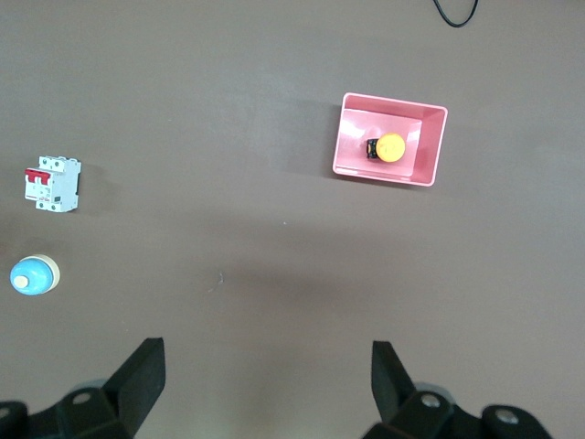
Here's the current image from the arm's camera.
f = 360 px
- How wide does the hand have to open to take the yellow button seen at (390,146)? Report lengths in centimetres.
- Just about 4 cm.
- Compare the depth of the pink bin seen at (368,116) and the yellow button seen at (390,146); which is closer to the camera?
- Closer: the yellow button
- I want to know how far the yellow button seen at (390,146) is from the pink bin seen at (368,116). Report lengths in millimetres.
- Looks like 113 mm.
